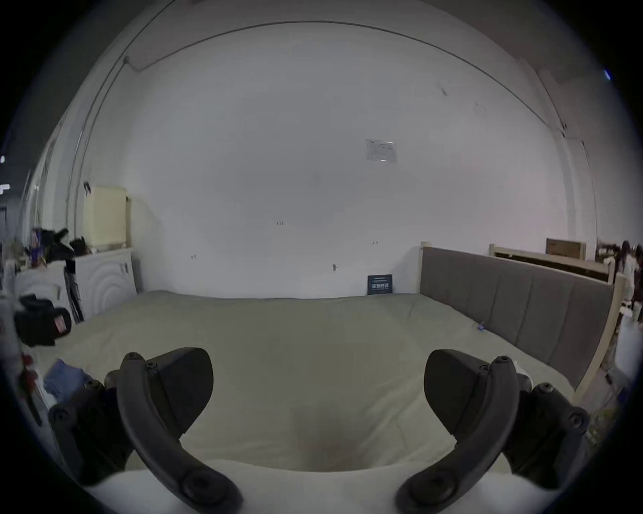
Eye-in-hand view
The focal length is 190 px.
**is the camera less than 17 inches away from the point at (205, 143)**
no

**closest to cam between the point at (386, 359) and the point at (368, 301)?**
That would be the point at (386, 359).

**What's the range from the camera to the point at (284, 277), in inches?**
Somewhere near 46.9 inches.

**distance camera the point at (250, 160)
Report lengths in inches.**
Somewhere near 43.1 inches.

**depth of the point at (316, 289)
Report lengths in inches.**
Somewhere near 47.6 inches.

